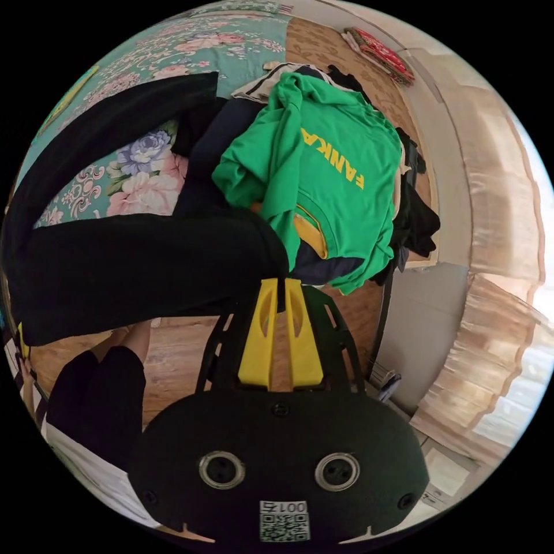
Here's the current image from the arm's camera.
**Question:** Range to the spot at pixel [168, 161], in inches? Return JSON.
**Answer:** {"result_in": 8.3}

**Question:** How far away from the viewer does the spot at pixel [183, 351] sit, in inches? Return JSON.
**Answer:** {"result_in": 31.6}

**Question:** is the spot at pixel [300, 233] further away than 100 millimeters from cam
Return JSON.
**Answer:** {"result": true}

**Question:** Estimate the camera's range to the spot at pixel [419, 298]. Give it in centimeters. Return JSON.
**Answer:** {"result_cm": 103.6}

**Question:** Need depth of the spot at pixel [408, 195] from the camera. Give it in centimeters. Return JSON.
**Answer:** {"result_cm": 42.5}

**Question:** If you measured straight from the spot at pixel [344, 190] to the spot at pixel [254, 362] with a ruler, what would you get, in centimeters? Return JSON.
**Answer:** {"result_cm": 37.6}

